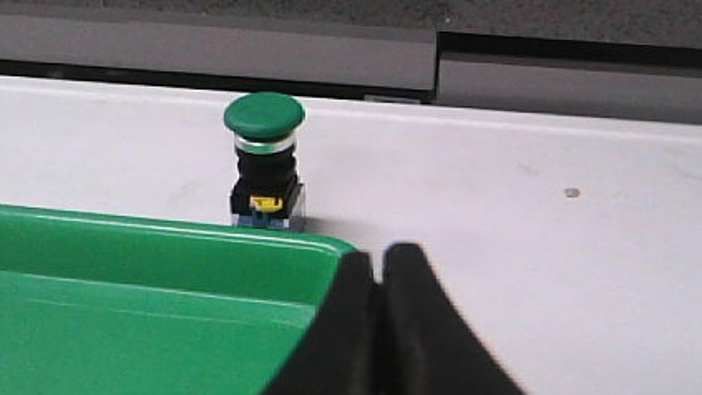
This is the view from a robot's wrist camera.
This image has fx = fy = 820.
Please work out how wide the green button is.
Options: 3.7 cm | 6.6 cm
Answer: 3.7 cm
